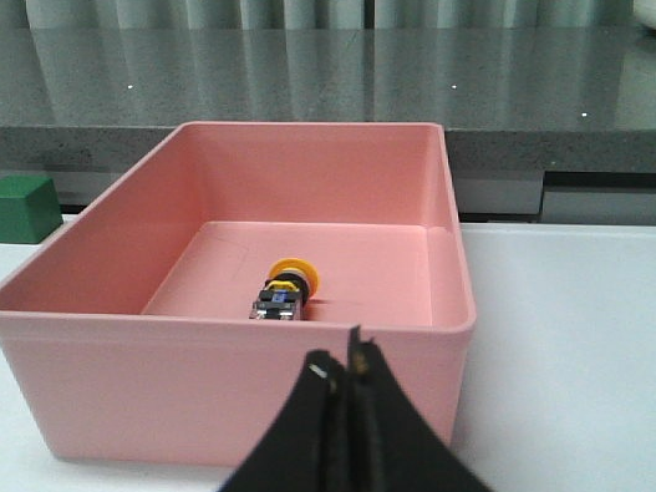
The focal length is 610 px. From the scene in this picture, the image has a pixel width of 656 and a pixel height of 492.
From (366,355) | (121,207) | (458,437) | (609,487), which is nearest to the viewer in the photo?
(366,355)

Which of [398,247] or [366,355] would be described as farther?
[398,247]

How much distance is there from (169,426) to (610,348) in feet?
0.958

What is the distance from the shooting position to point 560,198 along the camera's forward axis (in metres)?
0.584

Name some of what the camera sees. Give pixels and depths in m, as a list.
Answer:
- button (285, 289): 0.421 m
- pink bin (311, 132): 0.554 m

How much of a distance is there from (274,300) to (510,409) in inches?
6.40

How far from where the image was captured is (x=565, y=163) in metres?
0.557

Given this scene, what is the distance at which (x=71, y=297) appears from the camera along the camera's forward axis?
0.377m

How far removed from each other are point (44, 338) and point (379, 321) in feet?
0.760

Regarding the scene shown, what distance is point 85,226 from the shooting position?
394 mm

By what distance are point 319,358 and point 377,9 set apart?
3.620ft

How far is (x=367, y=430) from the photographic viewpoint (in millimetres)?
84

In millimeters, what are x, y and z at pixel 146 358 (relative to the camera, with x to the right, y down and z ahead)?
(-87, 54, 299)

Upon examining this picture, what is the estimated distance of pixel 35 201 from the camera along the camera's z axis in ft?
1.884

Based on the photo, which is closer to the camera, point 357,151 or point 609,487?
point 609,487

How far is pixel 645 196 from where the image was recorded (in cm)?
57.1

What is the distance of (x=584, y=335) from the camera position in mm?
434

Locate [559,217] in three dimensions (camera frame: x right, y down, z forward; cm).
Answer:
(22.4, -2.8, 59.3)
